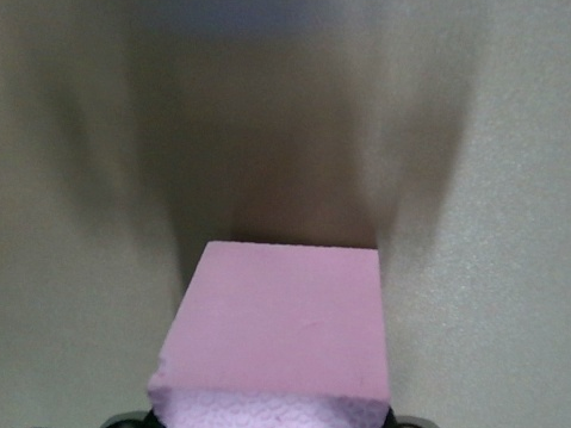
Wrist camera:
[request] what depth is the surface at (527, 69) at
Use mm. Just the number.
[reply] 125
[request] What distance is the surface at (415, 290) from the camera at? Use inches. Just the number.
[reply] 6.4
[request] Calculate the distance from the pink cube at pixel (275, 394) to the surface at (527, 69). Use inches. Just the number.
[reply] 4.3
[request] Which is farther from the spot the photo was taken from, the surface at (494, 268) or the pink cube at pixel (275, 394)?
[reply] surface at (494, 268)
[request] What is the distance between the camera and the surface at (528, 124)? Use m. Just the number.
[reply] 0.131
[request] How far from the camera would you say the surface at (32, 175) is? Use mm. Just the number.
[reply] 169
